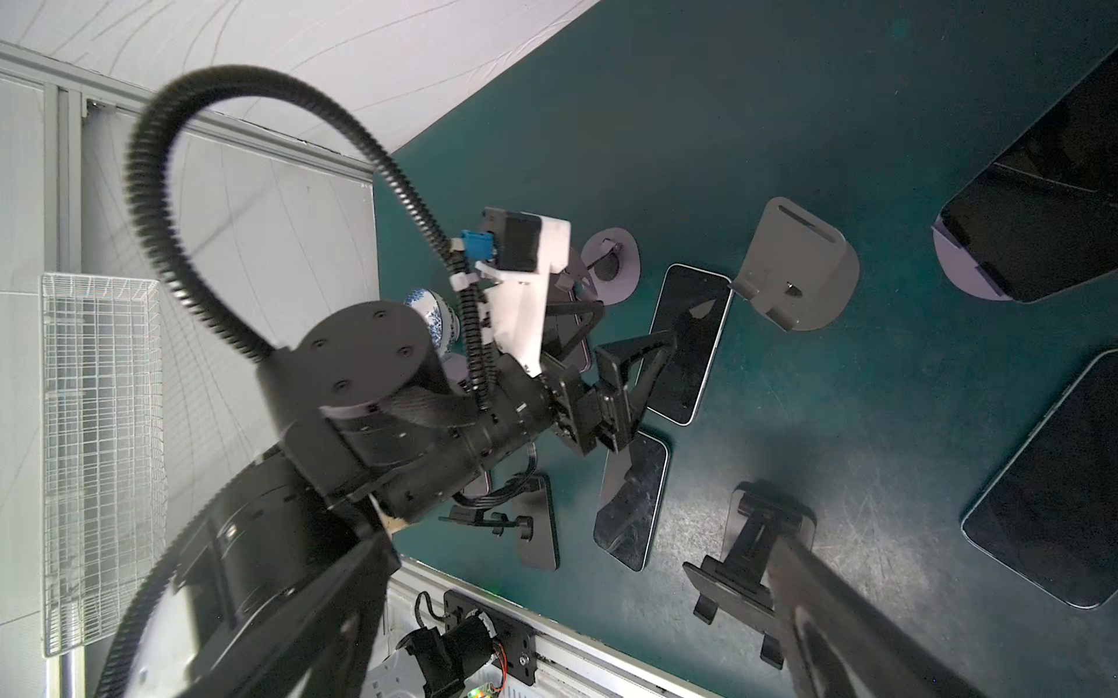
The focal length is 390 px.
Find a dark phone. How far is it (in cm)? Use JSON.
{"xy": [634, 478], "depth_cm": 44.2}
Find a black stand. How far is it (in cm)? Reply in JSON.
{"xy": [766, 515], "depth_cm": 34.0}
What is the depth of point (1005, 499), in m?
0.270
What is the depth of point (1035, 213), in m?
0.211
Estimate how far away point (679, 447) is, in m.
0.417
